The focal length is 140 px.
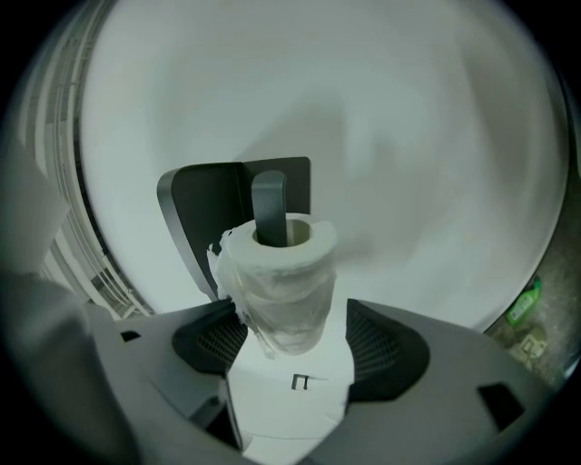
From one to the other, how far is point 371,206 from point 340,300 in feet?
0.629

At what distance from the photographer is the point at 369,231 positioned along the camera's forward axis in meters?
0.184

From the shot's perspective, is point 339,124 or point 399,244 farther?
point 399,244

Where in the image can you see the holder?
(210, 210)

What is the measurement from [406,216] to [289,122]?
205mm

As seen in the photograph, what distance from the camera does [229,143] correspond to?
16.4 centimetres

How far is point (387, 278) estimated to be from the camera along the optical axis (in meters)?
0.216

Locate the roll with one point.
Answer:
(278, 272)

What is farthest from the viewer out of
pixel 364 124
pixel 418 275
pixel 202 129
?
pixel 418 275

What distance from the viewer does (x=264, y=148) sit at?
16.1 centimetres

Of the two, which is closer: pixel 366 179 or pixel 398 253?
pixel 366 179

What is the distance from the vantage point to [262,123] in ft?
0.476

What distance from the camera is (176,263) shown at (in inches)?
13.12

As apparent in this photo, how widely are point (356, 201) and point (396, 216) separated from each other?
0.215 feet

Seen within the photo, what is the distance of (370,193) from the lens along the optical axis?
163 mm

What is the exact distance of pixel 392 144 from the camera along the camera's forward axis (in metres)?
0.134

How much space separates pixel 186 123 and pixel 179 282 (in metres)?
0.474

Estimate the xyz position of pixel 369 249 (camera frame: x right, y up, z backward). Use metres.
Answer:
(0.117, -0.025, -0.196)

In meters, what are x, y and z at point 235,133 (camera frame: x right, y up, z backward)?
(-0.080, 0.137, -0.157)
